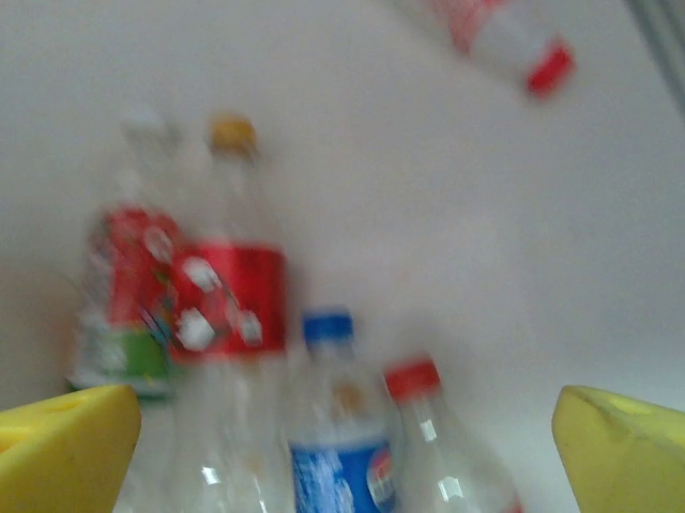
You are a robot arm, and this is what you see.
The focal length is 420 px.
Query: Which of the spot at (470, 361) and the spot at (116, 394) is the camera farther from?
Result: the spot at (470, 361)
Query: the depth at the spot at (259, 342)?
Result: 0.232 m
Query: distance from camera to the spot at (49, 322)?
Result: 0.322 m
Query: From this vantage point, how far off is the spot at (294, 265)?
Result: 0.297 m
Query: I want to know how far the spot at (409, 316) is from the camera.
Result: 0.278 m
